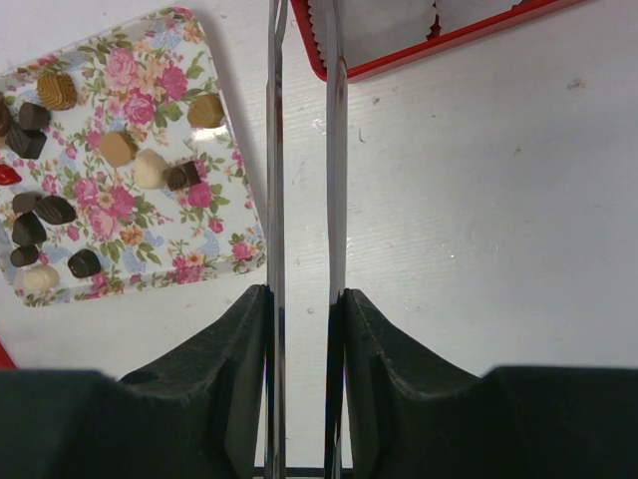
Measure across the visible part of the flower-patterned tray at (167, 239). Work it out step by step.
True size ≈ 21.5 cm
Opposite edges: (61, 49), (133, 290)
Apparent size = sqrt((133 - 61)^2 + (290 - 49)^2) = 252 px
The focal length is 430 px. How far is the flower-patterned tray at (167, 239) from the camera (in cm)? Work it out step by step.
Depth = focal length * true size / apparent size = 430 * 21.5 / 252 = 36.7 cm
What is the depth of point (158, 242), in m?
0.399
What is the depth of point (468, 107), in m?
0.303
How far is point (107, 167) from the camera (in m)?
0.386
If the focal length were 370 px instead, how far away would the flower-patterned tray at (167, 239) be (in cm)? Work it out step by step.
Depth = focal length * true size / apparent size = 370 * 21.5 / 252 = 31.6 cm
